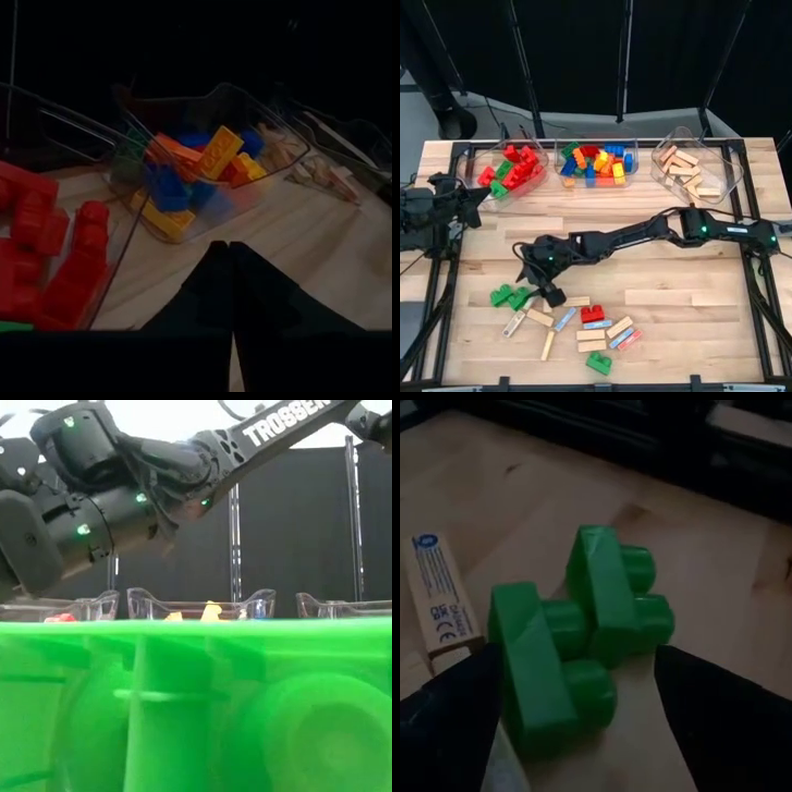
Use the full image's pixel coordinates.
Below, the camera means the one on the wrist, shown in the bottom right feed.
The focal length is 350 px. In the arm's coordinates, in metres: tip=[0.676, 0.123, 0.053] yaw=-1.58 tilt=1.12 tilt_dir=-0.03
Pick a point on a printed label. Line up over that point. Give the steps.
Printed label: pixel (435, 607)
Spot straight below the gripper: (578, 687)
Offset right in the picture ≈ -0.063 m
Offset up in the picture ≈ 0.047 m
Picture right, in the arm's axes = (cos(yaw), sin(yaw)) = (cos(-1.58), sin(-1.58)) = (-0.009, -1.000)
Picture up, in the arm's axes = (-sin(yaw), cos(yaw)) = (1.000, -0.009)
Move = offset right × picture right + offset up × picture up = -0.063 × (-0.009, -1.000) + 0.047 × (1.000, -0.009) = (0.048, 0.063) m
Target = tip + move = (0.676, 0.123) + (0.048, 0.063) = (0.724, 0.186) m
Distance to move = √(0.048² + 0.063²) = 0.079 m
Lined up before the move (within 0.02 m)? 0.079 ≥ 0.02, so no
